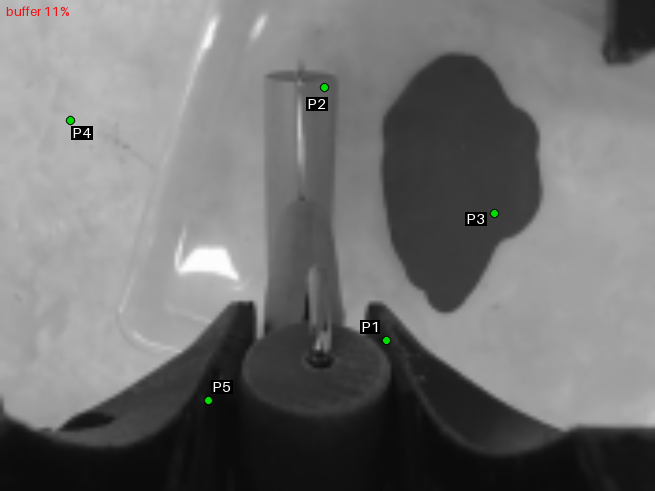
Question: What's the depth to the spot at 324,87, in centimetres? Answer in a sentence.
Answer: From where the picture was taken, the spot at 324,87 is about 23.3 centimetres away.

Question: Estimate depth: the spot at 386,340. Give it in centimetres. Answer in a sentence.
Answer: In camera coordinates, the spot at 386,340 has a depth of 11.9 centimetres.

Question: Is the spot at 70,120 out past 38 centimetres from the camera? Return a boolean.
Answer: false

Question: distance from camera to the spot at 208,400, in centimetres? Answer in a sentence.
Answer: The spot at 208,400 is at a depth of 8.7 centimetres.

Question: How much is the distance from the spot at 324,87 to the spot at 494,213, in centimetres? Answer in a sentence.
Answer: distance from the spot at 324,87 to the spot at 494,213 is roughly 12.9 centimetres

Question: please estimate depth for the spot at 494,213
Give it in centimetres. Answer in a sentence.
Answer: The spot at 494,213 appears at a camera distance of 30.4 centimetres.

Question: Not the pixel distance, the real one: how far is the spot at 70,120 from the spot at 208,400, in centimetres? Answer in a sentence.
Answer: Taking depth into account, the spot at 70,120 and the spot at 208,400 are 23.6 centimetres apart.

